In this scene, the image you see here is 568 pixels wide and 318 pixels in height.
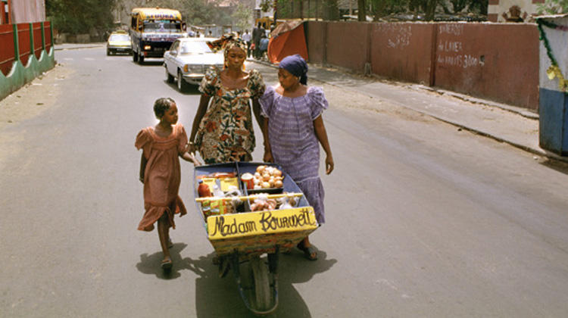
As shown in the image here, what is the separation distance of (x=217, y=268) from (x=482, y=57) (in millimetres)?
12332

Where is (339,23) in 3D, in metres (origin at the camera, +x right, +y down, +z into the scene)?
(2.38, -5.78, 25.12)

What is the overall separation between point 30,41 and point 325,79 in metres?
10.4

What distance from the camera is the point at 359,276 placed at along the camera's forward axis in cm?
441

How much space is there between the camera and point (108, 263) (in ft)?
15.1

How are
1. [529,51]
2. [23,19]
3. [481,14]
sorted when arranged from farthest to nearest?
[481,14] → [23,19] → [529,51]

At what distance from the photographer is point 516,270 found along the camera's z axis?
15.0ft

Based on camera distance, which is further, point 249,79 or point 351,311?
point 249,79

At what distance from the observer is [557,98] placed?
344 inches

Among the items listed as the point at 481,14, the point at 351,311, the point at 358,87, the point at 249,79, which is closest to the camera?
the point at 351,311

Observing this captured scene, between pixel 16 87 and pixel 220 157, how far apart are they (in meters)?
13.5

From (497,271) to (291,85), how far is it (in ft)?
7.01

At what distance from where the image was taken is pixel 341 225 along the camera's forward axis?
553cm

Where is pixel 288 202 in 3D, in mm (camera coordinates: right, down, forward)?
(32, 286, 3859)

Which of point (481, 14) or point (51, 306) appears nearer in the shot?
point (51, 306)

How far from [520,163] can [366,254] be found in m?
4.67

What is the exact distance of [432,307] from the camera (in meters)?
3.93

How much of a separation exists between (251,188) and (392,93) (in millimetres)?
13061

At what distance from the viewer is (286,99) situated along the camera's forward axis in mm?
4492

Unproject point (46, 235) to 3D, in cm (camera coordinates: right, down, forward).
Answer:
(-208, 67, 515)

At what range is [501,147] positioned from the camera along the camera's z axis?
969 cm

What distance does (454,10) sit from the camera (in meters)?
39.2

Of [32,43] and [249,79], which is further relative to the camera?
[32,43]
